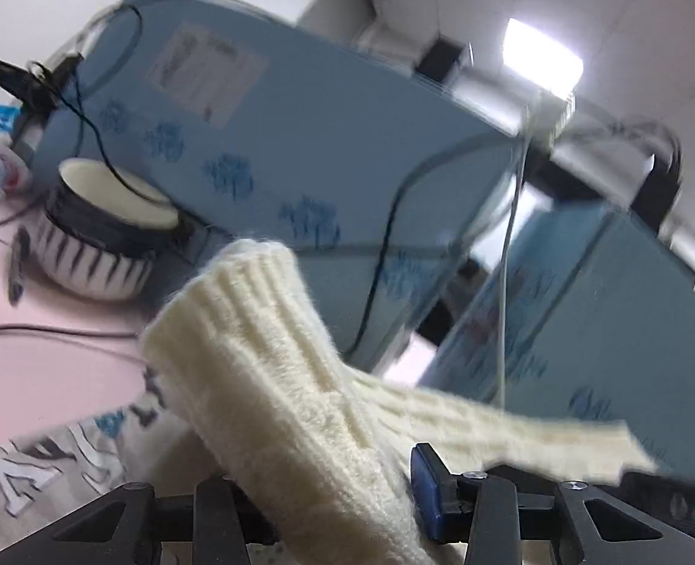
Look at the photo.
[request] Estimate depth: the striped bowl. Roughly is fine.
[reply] about 11 in
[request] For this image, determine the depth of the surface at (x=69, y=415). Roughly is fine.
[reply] about 8 in
